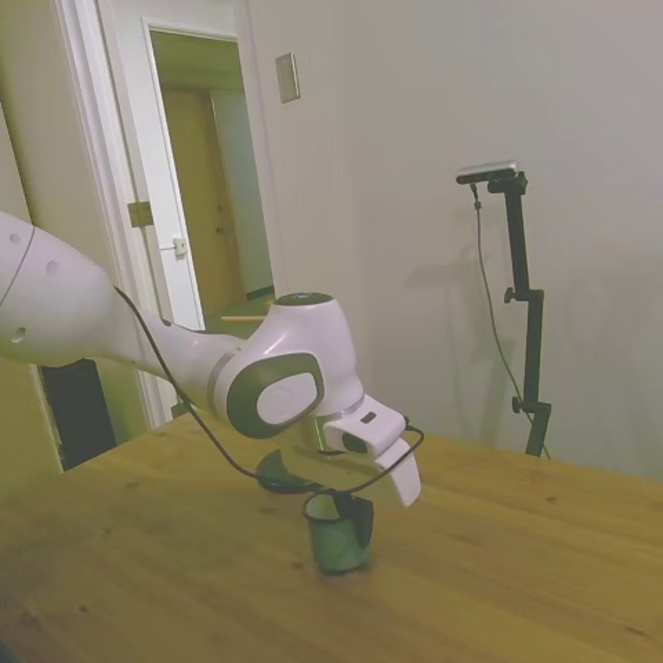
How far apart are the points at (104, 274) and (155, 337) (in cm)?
13.8
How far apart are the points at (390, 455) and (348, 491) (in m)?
0.111
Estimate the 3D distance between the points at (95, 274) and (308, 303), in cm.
21.7
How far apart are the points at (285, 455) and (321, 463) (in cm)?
6.6
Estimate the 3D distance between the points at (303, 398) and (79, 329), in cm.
22.7
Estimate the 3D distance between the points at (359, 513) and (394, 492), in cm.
9.1
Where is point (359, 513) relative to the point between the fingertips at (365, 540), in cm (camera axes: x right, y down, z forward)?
-1.0, -4.8, -3.5
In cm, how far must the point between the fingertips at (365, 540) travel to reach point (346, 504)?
6.5
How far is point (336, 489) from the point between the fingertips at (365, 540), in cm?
8.6
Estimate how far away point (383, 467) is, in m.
0.597
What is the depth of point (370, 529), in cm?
70.7
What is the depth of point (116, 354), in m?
0.565
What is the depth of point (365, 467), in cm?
63.3
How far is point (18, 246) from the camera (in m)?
0.409
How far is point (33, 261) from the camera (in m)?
0.411
